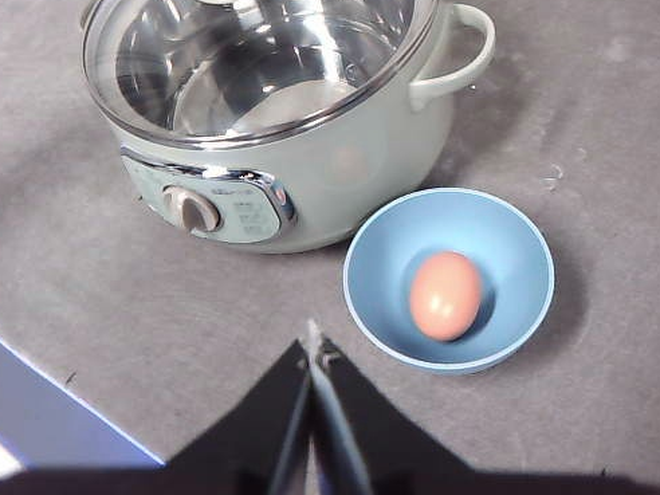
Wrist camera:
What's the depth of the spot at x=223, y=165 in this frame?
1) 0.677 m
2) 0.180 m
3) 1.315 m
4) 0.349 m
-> 4
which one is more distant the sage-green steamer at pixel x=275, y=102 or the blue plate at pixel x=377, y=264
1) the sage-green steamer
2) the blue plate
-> 1
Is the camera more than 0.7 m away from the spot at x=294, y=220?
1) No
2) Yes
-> 1
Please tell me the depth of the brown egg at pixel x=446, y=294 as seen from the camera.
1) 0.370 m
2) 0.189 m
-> 1
